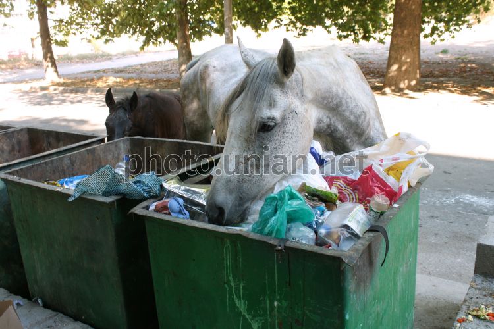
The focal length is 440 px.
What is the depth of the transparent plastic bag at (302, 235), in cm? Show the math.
Edge pixels: (286, 230), (315, 236)
Real size ≈ 12.1 cm
Size in pixels = sqrt((315 - 286)^2 + (236 - 230)^2) = 30 px
Distance = focal length * real size / size in pixels = 440 * 12.1 / 30 = 177.5 cm
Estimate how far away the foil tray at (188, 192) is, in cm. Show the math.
Edge pixels: (162, 182), (206, 197)
Real size ≈ 24.4 cm
Size in pixels = sqrt((206 - 162)^2 + (197 - 182)^2) = 46 px
Distance = focal length * real size / size in pixels = 440 * 24.4 / 46 = 233.4 cm
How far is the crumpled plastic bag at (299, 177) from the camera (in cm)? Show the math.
Edge pixels: (273, 189), (329, 189)
Real size ≈ 29.9 cm
Size in pixels = 329 - 273 = 56 px
Distance = focal length * real size / size in pixels = 440 * 29.9 / 56 = 234.9 cm
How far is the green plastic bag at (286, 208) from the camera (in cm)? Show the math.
Edge pixels: (251, 231), (305, 200)
Real size ≈ 25.6 cm
Size in pixels = sqrt((305 - 251)^2 + (231 - 200)^2) = 62 px
Distance = focal length * real size / size in pixels = 440 * 25.6 / 62 = 181.7 cm
